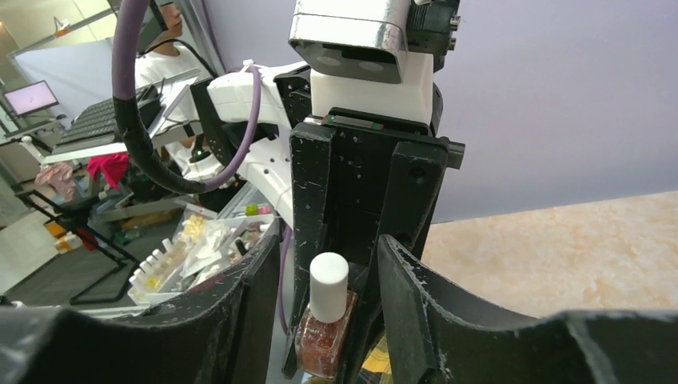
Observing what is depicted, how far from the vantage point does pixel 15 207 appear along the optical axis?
11.345ft

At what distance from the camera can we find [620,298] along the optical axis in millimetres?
436

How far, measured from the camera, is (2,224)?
3.377 m

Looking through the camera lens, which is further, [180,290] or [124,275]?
[124,275]

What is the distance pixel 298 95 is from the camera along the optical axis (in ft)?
0.934

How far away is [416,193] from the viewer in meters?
0.150

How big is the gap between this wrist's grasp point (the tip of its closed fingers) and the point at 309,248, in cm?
2.5

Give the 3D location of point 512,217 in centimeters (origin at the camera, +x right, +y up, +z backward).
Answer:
(32.2, -4.2, -63.8)

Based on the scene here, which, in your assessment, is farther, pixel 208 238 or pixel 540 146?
pixel 208 238

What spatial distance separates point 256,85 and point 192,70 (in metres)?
0.369

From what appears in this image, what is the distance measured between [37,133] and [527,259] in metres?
3.587

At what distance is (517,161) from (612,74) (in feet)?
0.647

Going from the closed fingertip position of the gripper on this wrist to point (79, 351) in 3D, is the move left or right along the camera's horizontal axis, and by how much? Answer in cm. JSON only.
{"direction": "left", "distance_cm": 2.4}

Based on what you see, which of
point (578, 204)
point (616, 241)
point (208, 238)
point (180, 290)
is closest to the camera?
point (616, 241)

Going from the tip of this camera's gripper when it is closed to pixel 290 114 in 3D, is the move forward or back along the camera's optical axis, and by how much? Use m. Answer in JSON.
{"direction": "forward", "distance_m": 0.159}

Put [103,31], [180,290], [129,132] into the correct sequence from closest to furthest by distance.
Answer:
[129,132], [180,290], [103,31]

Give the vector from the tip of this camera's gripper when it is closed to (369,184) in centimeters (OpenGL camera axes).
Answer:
(1.9, 2.6, -2.5)

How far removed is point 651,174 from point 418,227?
703 mm

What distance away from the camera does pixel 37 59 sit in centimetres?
300.8

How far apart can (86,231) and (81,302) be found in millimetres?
565

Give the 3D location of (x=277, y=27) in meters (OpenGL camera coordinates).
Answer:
(-0.113, 0.302, -0.624)

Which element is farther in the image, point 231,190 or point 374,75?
point 231,190

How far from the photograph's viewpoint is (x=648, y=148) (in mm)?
598

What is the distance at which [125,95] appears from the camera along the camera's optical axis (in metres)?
0.123

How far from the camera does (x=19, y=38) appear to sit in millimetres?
2936

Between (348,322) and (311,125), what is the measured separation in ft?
0.303

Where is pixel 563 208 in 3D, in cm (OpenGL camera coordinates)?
(40.2, -2.5, -61.4)
